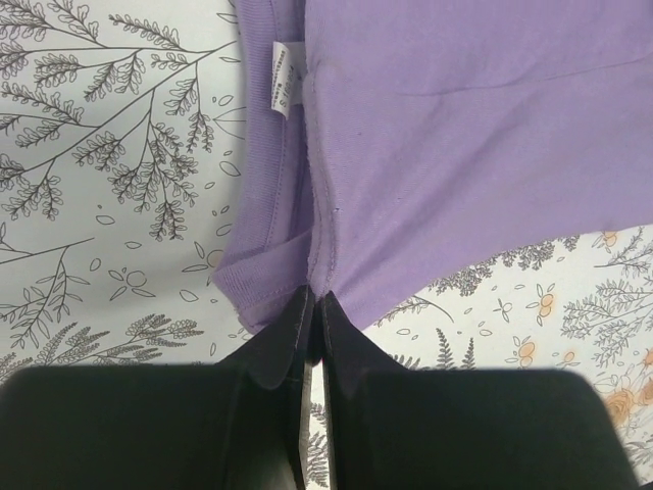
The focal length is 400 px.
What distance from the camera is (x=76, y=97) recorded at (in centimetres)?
15.2

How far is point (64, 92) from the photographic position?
0.150m

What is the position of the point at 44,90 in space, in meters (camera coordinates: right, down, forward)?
(-0.103, -0.059, 0.148)

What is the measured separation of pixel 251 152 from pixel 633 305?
29.4 cm

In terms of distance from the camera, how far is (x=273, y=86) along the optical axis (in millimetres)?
159

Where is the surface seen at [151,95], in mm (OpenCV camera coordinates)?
(-67, -61, 159)

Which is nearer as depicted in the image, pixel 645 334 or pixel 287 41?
pixel 287 41

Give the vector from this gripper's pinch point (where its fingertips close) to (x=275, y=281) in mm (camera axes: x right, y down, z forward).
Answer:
(-17, -4, 23)

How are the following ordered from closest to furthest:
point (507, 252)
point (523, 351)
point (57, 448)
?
point (57, 448) → point (507, 252) → point (523, 351)

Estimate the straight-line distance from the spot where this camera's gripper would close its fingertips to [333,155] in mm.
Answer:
55

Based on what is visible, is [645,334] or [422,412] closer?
[422,412]

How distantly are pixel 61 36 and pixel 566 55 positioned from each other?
0.734 feet

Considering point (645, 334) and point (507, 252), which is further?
point (645, 334)

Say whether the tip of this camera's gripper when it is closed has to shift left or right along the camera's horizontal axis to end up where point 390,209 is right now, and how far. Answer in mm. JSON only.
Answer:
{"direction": "right", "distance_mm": 32}

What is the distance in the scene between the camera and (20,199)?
0.157 metres

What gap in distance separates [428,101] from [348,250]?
2.95 inches

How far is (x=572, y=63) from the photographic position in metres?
0.199

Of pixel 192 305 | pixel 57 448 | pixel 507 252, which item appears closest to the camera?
pixel 57 448

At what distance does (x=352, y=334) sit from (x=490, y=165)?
0.135m

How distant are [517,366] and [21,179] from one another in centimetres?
29.8

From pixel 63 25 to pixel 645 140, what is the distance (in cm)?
29.6

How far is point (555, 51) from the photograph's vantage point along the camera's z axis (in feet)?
0.632

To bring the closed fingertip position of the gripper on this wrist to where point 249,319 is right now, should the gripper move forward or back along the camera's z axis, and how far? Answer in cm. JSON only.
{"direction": "forward", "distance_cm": 2.2}

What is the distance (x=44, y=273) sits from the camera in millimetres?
167

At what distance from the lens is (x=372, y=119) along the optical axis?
0.543 feet

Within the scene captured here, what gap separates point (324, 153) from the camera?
155 millimetres

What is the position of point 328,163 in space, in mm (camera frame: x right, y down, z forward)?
(4, -33, 156)
